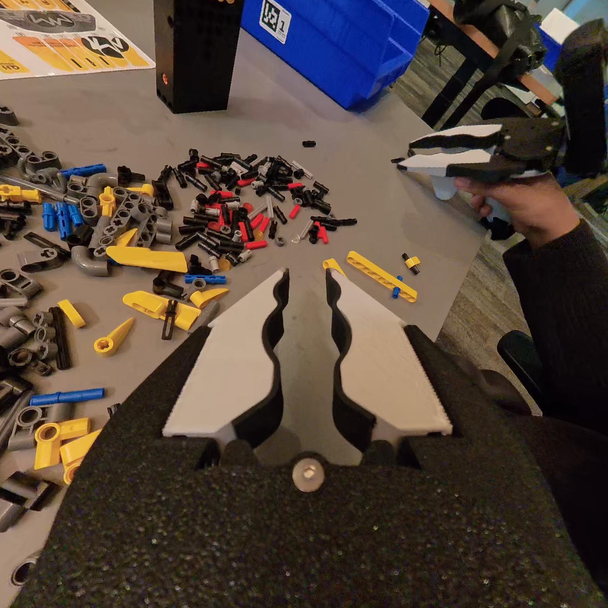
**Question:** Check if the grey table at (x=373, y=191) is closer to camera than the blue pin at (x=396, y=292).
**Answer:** no

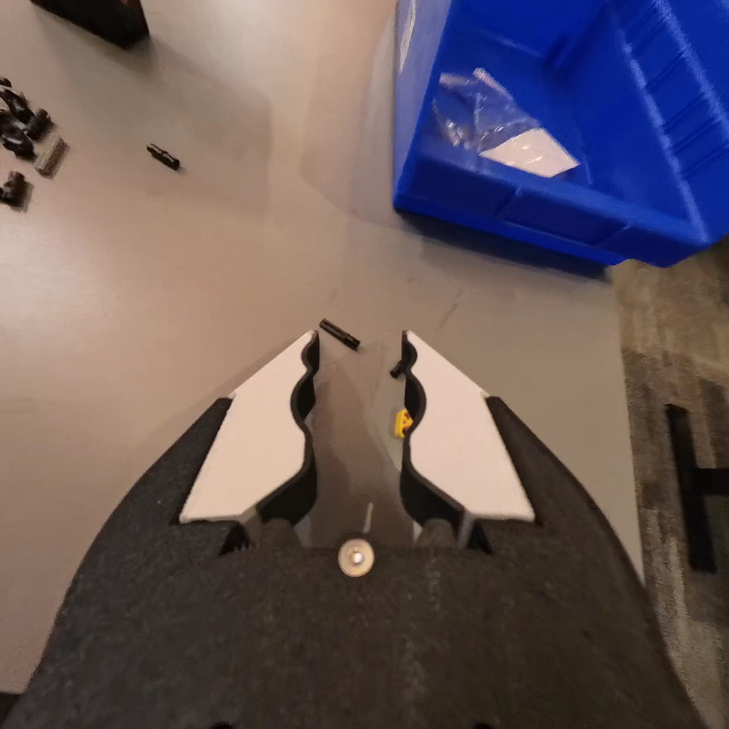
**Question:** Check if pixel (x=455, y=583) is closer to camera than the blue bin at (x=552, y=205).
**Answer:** yes

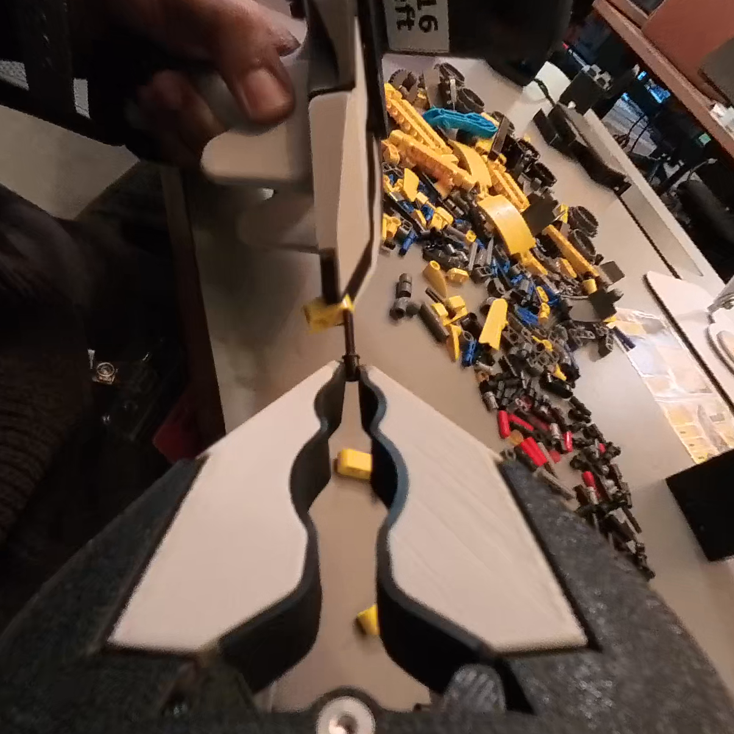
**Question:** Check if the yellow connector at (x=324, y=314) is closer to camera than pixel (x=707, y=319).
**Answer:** yes

